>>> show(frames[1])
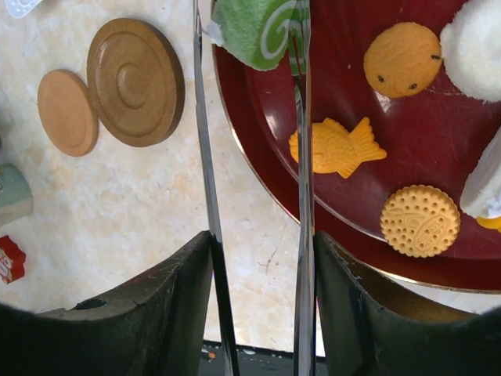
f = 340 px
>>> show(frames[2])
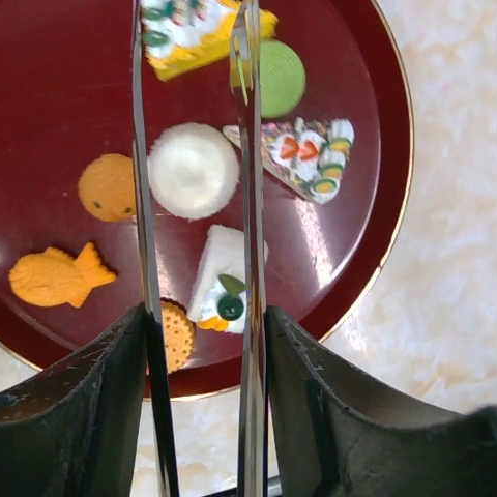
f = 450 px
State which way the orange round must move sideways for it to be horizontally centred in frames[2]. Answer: right
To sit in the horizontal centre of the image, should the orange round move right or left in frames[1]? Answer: left
